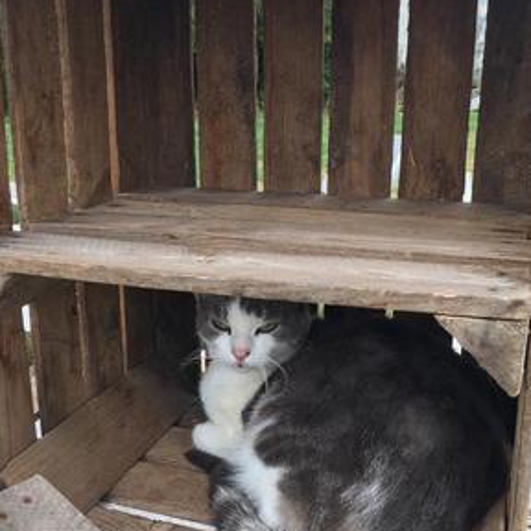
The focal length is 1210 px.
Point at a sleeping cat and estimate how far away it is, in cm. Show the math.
Location: (345, 445)
Opposite edges: (198, 330), (471, 526)
Size in pixels = √((471 - 198)² + (526 - 330)²) = 336 px
Actual size ≈ 32.9 cm
Depth = focal length · actual size / size in pixels = 1210 · 32.9 / 336 = 118.5 cm
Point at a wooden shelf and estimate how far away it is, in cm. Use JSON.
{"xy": [288, 251], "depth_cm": 113.8}
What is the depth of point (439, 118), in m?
1.37
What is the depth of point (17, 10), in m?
1.20
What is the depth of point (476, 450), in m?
1.17
